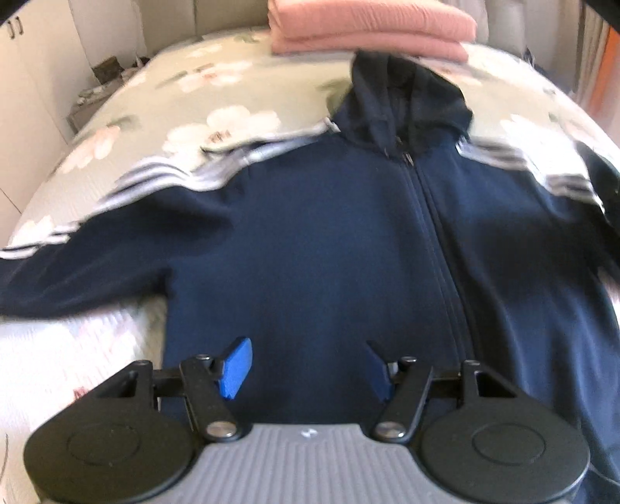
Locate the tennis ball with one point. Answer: I can't see the tennis ball here.
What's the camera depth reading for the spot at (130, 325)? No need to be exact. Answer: 24 cm.
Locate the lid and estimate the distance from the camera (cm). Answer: The camera can't see the lid from here.
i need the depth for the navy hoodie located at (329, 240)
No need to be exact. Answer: 27 cm.
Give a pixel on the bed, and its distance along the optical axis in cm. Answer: (217, 97), 49 cm
